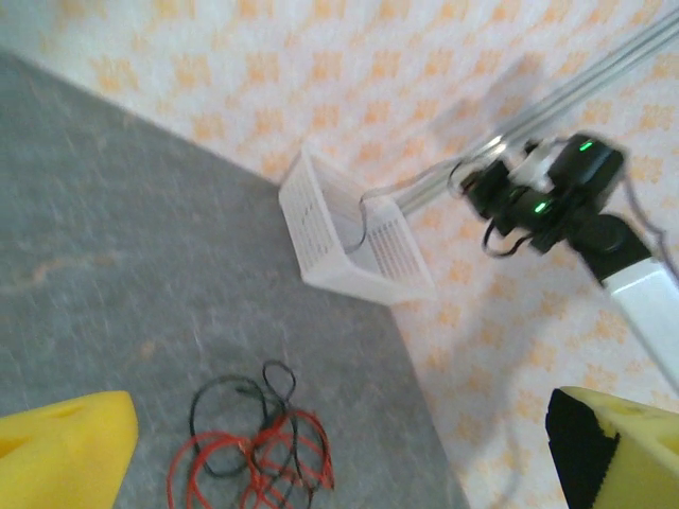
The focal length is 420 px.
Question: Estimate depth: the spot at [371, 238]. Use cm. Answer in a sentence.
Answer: It's 95.1 centimetres away.

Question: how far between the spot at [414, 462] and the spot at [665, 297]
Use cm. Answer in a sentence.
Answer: They're about 43.2 centimetres apart.

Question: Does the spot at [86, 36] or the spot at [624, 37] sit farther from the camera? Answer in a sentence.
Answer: The spot at [624, 37] is further.

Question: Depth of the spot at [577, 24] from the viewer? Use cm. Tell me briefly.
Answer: Looks like 67.9 centimetres.

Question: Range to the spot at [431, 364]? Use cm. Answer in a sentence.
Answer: The camera is 87.2 centimetres from the spot at [431, 364].

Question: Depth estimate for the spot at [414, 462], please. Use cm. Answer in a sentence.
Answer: I'd estimate 65.5 centimetres.

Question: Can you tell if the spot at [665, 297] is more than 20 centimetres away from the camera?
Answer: Yep

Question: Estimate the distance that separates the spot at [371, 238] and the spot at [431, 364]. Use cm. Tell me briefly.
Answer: Looks like 30.3 centimetres.

